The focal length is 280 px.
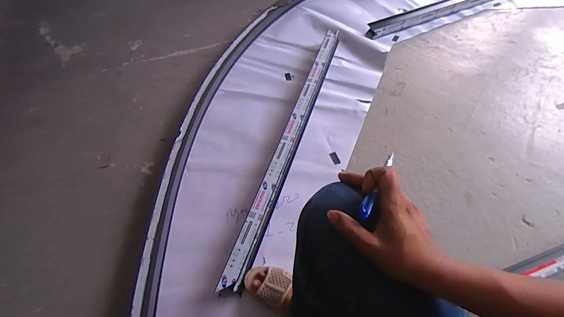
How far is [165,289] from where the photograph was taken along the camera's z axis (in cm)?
82.9

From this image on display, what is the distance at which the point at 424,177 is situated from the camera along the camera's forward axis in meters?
0.972

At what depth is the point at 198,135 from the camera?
3.675 ft

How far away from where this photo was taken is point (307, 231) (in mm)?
395

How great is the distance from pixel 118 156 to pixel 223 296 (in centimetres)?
68.5

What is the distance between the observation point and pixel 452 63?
1.282 m

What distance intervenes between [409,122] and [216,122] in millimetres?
761

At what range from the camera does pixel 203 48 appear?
4.824 ft

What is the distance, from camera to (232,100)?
3.947ft

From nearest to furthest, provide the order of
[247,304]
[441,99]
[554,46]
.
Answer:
[247,304], [441,99], [554,46]

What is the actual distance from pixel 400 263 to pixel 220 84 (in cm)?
113.6

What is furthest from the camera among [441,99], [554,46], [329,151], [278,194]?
[554,46]

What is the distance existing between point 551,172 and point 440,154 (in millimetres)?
352

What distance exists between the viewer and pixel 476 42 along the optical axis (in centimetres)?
136.0

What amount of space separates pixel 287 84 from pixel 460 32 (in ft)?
3.043

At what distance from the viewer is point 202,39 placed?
154.1 cm

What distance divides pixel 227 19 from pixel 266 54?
0.397 metres

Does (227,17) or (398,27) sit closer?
(398,27)

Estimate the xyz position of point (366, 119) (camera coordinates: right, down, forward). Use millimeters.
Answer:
(331, -153, 1109)

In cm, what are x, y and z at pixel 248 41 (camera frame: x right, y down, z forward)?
(-16.8, -59.1, 143.7)

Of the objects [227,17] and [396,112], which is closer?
[396,112]

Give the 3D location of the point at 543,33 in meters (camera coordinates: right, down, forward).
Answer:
(1.263, -0.604, 1.375)
